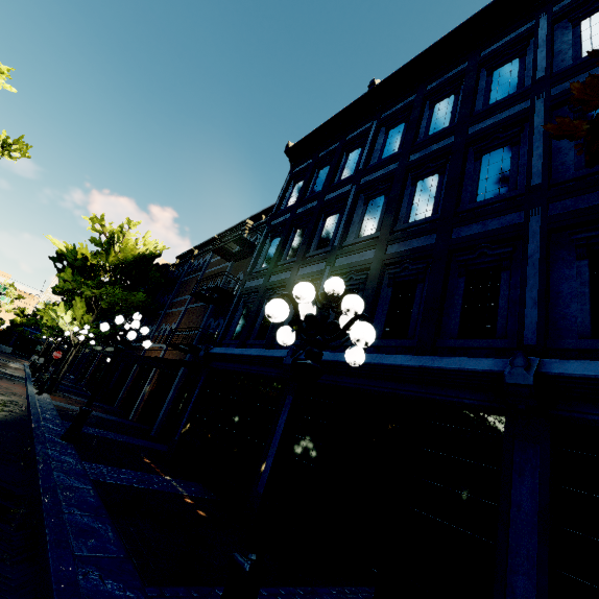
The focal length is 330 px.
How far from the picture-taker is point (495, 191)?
6.49 m

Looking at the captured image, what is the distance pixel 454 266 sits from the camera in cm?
639

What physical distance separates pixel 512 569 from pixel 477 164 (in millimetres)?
7042

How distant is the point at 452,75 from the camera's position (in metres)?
9.17

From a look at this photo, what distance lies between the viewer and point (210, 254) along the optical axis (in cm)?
2201

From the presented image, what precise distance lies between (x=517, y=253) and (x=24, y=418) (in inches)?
547

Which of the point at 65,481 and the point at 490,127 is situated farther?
the point at 490,127

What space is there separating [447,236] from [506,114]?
10.5 feet

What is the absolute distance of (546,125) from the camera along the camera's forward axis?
166cm

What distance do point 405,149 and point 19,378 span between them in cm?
2507

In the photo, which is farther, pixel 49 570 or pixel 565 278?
pixel 565 278

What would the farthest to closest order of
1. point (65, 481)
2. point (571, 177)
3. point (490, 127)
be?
point (490, 127) → point (65, 481) → point (571, 177)

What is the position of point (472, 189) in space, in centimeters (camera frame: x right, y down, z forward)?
(368, -235, 691)

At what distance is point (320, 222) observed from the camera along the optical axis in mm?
11238

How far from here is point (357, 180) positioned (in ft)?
34.0

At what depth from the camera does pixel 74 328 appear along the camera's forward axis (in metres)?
18.0

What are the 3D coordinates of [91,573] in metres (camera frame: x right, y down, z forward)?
(-2.20, 2.89, 3.71)

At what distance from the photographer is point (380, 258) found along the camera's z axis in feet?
25.7

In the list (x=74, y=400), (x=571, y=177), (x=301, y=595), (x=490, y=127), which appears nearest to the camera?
(x=301, y=595)

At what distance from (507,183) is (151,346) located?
2160 centimetres

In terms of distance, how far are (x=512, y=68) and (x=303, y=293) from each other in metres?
8.66

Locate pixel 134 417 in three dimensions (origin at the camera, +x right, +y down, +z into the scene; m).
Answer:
(-8.75, 6.24, 18.25)

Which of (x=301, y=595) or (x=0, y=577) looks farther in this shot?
(x=301, y=595)
